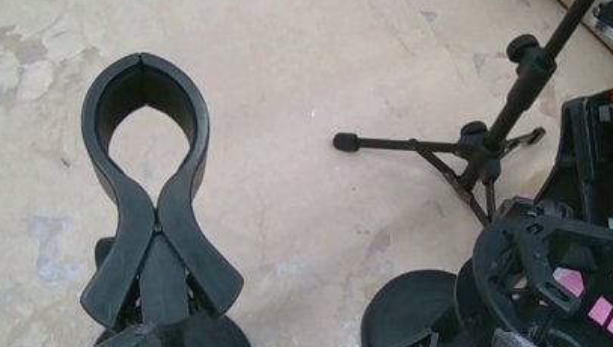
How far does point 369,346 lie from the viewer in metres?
0.44

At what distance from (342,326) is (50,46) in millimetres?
338

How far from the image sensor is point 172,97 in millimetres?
249

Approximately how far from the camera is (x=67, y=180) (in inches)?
19.56

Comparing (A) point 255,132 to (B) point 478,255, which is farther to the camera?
(A) point 255,132

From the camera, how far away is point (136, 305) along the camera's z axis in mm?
224

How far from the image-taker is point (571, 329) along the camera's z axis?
0.27 m

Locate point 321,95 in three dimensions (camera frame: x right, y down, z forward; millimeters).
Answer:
(15, -67, 585)

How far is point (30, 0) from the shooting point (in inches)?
23.41

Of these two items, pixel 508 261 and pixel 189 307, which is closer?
pixel 189 307

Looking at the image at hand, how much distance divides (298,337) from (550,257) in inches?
8.87

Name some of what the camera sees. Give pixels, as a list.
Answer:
- clamp stands [149,172]

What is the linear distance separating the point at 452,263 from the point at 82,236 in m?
0.28

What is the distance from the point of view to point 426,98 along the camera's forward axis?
604 millimetres

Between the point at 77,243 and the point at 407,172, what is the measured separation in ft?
0.87

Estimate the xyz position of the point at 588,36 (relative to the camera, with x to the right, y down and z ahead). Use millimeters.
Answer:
(307, -148, 695)

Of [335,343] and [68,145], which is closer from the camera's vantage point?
[335,343]

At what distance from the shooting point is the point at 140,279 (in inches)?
8.67
